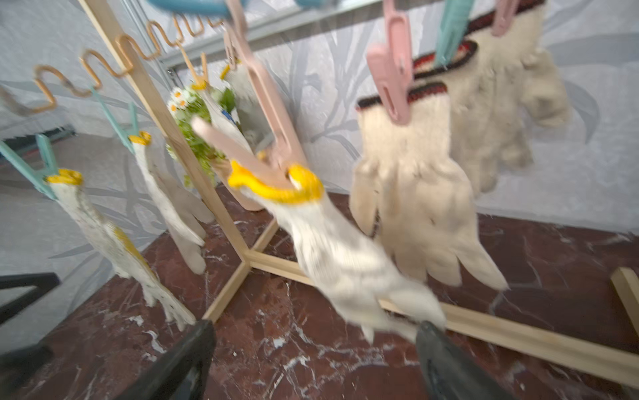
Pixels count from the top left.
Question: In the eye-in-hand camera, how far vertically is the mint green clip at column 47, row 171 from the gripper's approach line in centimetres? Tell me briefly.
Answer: Looks like 1.2 centimeters up.

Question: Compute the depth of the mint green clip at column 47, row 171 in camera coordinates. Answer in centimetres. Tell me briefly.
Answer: Approximately 22.5 centimeters.

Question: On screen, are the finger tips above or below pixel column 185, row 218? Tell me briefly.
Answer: The finger tips appear below pixel column 185, row 218 in the photo.

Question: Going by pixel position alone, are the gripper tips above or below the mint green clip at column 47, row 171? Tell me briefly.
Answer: In the image, the gripper tips are below the mint green clip at column 47, row 171.

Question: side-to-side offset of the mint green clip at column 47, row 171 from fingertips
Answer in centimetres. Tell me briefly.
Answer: Should be 26.7 centimeters to the left.

